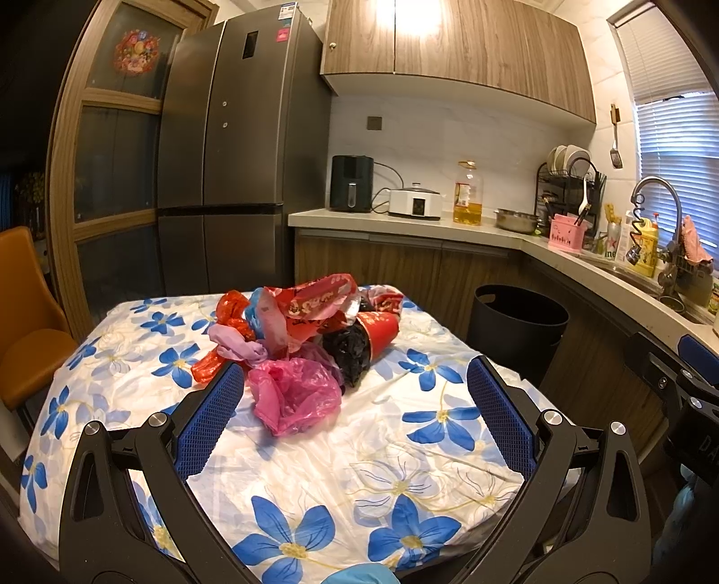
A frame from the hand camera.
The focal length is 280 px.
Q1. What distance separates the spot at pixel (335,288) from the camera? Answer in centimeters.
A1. 35.8

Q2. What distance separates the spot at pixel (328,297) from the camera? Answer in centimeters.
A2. 34.6

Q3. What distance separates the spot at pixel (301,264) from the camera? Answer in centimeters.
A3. 118.6

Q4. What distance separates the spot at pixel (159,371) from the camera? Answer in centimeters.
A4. 31.2

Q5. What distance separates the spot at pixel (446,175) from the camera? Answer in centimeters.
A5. 147.1

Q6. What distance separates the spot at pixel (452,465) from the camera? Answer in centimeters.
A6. 25.0

